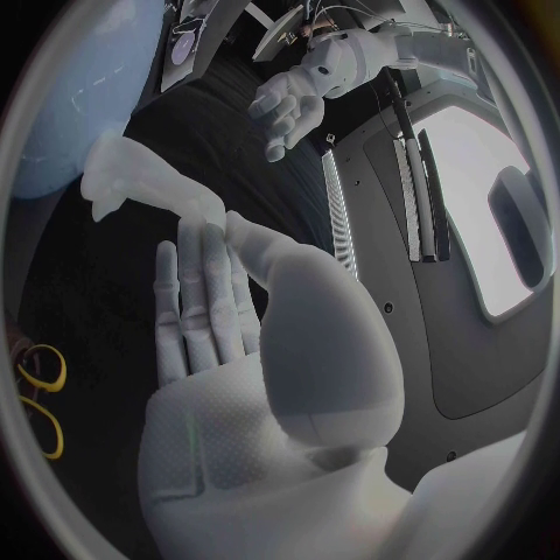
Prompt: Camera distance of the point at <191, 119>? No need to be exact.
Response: Depth: 65cm.

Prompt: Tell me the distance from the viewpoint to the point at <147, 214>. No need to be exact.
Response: Roughly 45cm.

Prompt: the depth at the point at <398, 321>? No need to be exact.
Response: Somewhere near 102cm.

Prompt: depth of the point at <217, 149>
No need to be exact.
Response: 76cm from the camera.

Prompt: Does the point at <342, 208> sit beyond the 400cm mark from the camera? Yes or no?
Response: No.

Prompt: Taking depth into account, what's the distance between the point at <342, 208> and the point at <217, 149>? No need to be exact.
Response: 154cm or so.

